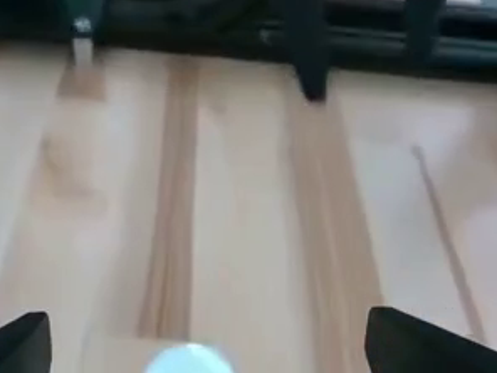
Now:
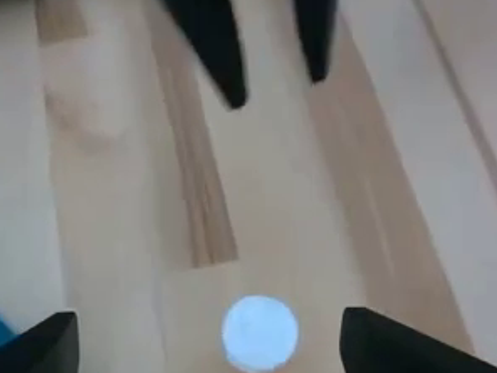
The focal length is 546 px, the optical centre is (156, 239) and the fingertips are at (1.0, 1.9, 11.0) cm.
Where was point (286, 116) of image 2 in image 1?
[274, 222]
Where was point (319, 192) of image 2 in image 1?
[292, 299]
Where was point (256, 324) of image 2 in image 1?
out of view
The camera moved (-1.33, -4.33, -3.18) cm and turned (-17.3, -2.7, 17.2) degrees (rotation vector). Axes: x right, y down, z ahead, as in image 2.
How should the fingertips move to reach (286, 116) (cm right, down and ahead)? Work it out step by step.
Match in image 1: (274, 222)
Lens distortion: small
Without the rotation = (274, 222) rotated by (17.3, 2.7, -17.2) degrees = (273, 9)
Shift in y = 9 - 116 = -107 px
Pixels from centre = 9 - 239 = -230 px
Depth = (focal length * move down - pixels from centre * move ahead) / shift = (546 * (-4.33) - (-230) * (-3.18)) / (-107) = (-2364.18 - 731.4) / (-107) = -3095.58 / (-107) = 28.9 cm
Right of the camera = (x - centre x) * depth / focal length = (286 - 156) * 28.9 / 546 = 6.9 cm
Down from the camera = (y - centre y) * depth / focal length = (116 - 239) * 28.9 / 546 = -6.5 cm
From the fingertips = (right, down, depth) - fingertips = (6.9, -6.5, 28.9) - (1.0, 1.9, 11.0) = (5.9, -8.4, 17.9) cm
Would closing now pinch that exact spot? no
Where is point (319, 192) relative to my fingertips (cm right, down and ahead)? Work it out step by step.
Match in image 1: (292, 299)
Lens distortion: small
Without the rotation = (292, 299) rotated by (17.3, 2.7, -17.2) degrees = (310, 86)
Shift in y = 86 - 192 = -106 px
Pixels from centre = 86 - 239 = -153 px
Depth = (focal length * move down - pixels from centre * move ahead) / shift = (546 * (-4.33) - (-153) * (-3.18)) / (-106) = (-2364.18 - 486.54) / (-106) = -2850.72 / (-106) = 26.9 cm
Right of the camera = (x - centre x) * depth / focal length = (319 - 156) * 26.9 / 546 = 8.0 cm
Down from the camera = (y - centre y) * depth / focal length = (192 - 239) * 26.9 / 546 = -2.3 cm
From the fingertips = (right, down, depth) - fingertips = (8.0, -2.3, 26.9) - (1.0, 1.9, 11.0) = (7.0, -4.2, 15.9) cm
Would closing now pinch that exact spot? no
